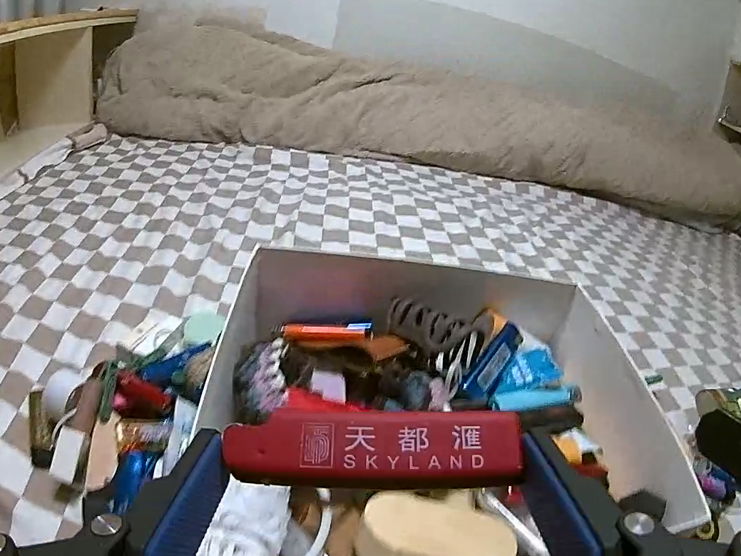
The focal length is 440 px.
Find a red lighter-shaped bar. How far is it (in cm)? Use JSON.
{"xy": [372, 447], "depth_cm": 10.6}
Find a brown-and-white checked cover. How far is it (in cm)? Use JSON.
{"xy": [16, 286], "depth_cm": 39.8}
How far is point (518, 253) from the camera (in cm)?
67.6
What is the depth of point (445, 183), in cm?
89.9
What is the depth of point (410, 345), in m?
0.34
